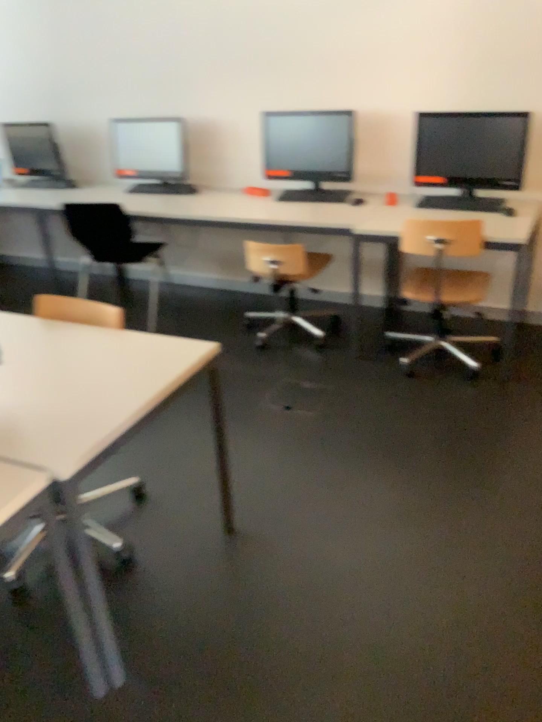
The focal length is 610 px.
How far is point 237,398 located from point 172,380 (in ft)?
4.33

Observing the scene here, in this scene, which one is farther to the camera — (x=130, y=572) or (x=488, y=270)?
(x=488, y=270)

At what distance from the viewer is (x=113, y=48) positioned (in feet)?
13.4

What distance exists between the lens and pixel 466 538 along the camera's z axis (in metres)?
2.09

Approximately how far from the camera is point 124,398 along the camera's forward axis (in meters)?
1.61

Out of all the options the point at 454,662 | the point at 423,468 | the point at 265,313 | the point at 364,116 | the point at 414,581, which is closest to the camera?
the point at 454,662

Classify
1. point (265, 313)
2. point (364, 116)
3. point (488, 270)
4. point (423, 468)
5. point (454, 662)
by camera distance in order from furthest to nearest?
point (265, 313)
point (364, 116)
point (488, 270)
point (423, 468)
point (454, 662)

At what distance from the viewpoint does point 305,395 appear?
10.0 feet

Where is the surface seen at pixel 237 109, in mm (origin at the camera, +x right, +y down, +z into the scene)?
(-211, -1574, 3941)

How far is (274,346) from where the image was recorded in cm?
358

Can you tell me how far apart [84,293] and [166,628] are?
3.30 metres

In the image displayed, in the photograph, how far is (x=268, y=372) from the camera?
10.8 feet

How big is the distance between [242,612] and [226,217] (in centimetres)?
222

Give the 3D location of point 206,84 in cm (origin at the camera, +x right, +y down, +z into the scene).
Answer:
(-41, -175, 396)

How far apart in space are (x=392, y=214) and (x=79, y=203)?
72.1 inches

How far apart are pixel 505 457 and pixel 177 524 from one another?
134 cm

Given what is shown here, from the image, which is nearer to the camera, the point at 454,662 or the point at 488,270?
the point at 454,662

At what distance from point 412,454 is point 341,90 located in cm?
228

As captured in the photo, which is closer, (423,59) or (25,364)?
(25,364)

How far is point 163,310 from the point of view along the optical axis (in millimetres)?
4176

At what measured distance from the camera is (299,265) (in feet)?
11.3

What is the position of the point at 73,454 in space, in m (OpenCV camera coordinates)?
(-0.45, 0.23, 1.39)

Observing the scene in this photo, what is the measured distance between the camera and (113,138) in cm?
421
